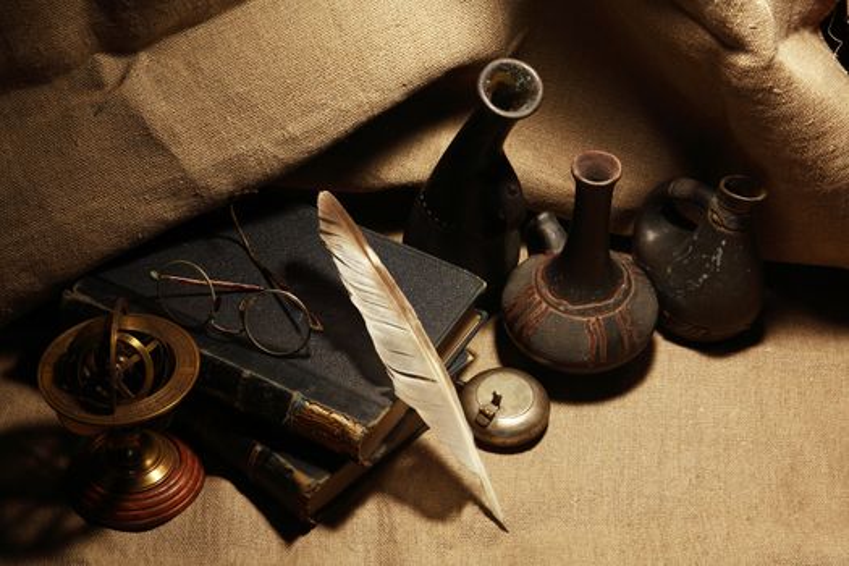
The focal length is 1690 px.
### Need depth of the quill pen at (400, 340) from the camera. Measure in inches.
41.8

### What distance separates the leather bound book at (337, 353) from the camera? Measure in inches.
43.2

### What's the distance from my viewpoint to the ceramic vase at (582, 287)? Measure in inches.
44.4

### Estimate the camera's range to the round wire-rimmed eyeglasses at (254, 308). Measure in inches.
44.0

